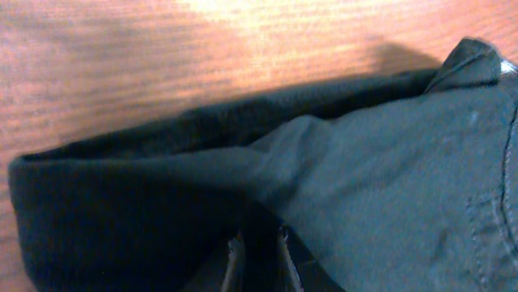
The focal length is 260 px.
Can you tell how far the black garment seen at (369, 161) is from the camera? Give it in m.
0.138 m
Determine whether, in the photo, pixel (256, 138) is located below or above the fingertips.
Above
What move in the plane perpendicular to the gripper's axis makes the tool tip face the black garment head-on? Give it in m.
Right: 0.058 m / up: 0.004 m
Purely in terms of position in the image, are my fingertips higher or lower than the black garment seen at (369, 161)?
Lower
